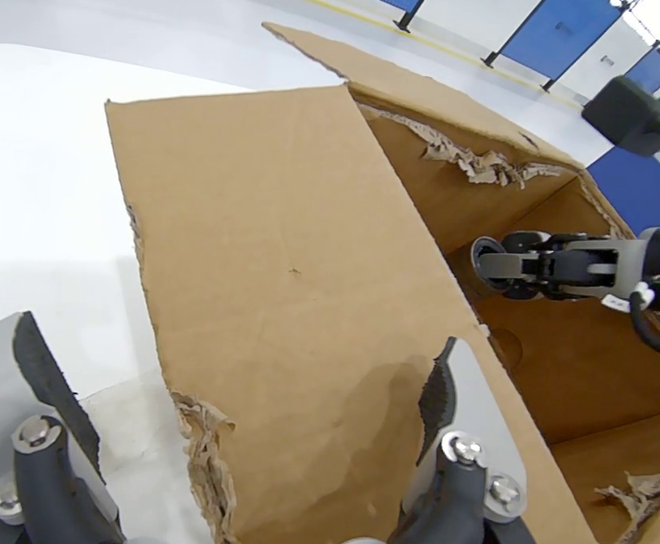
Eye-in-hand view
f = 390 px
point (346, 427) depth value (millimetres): 112
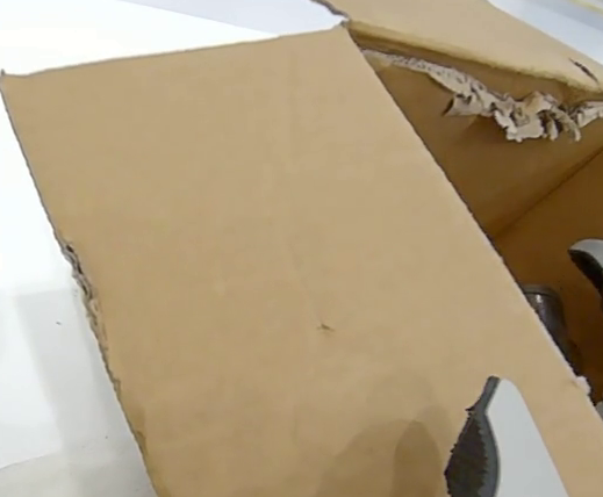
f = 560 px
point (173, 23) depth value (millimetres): 482
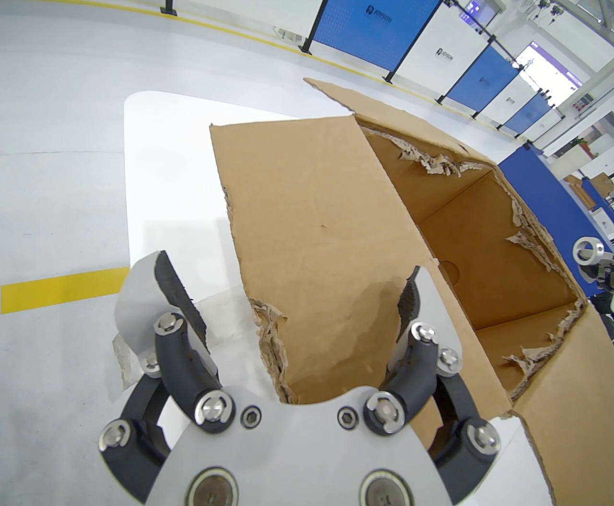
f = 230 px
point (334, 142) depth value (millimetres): 167
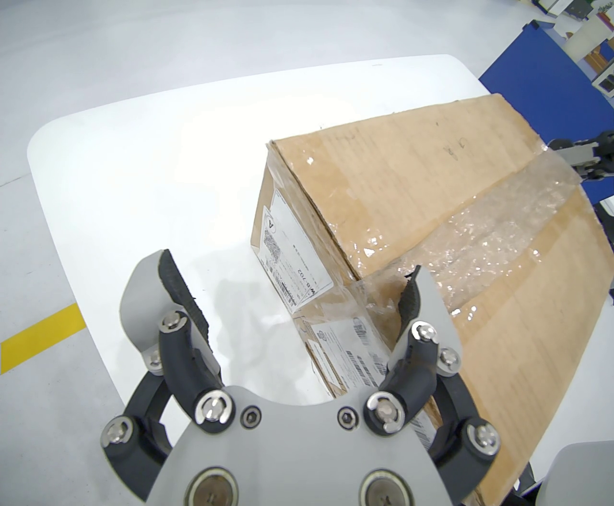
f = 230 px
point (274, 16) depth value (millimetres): 1547
